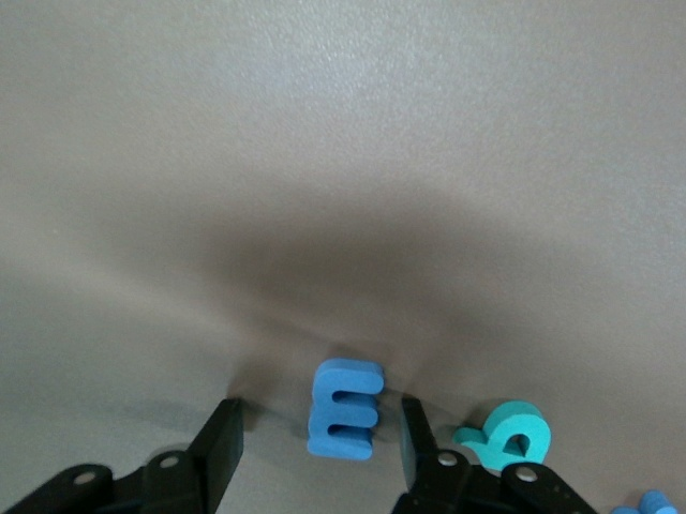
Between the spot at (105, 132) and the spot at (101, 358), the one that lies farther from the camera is the spot at (101, 358).
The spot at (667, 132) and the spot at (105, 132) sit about 17 centimeters from each other.
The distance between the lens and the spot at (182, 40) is 12 centimeters.
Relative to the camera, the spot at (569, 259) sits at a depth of 14 centimeters.
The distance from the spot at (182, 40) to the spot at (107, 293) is 9 centimeters.
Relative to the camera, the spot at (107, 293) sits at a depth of 14 centimeters.
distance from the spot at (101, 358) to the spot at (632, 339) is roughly 19 centimeters
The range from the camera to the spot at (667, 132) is 13 centimeters.
